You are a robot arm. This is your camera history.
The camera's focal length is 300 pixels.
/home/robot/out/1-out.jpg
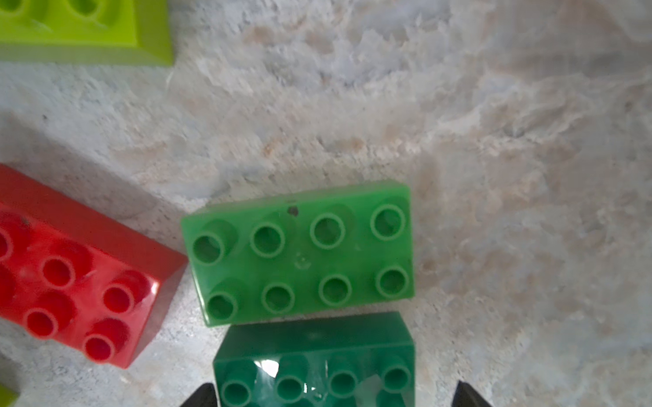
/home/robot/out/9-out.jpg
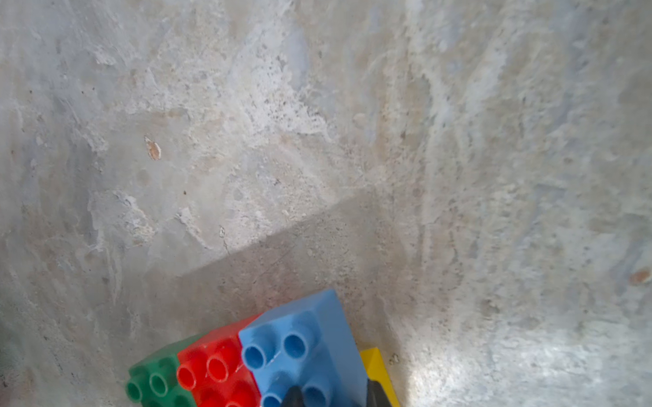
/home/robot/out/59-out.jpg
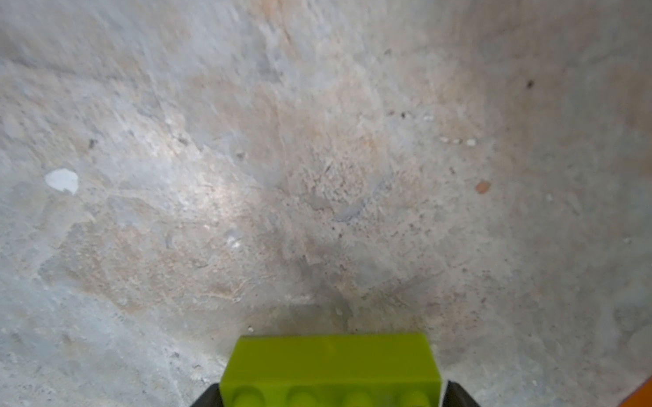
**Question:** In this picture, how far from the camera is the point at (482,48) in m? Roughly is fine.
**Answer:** 0.08 m

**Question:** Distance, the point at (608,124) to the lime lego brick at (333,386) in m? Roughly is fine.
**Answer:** 0.10 m

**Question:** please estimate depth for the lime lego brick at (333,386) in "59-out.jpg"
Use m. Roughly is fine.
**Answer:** 0.08 m

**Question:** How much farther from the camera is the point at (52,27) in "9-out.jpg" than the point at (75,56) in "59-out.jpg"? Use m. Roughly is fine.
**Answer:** 0.10 m

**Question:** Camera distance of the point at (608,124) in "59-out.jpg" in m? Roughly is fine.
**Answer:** 0.08 m

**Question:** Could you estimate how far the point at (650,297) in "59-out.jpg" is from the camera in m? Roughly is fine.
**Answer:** 0.09 m

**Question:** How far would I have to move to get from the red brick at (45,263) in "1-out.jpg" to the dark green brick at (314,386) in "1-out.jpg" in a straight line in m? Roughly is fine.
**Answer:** 0.08 m

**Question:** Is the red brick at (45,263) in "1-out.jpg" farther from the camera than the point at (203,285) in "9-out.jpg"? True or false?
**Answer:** False

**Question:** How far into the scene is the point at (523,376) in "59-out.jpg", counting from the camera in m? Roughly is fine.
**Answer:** 0.10 m

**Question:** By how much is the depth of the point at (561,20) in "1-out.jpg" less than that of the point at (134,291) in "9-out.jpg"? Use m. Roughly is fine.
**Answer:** 0.08 m

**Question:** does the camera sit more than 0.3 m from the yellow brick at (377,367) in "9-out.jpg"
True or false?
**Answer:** False

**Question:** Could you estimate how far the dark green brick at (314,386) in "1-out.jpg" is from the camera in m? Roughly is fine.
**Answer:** 0.09 m

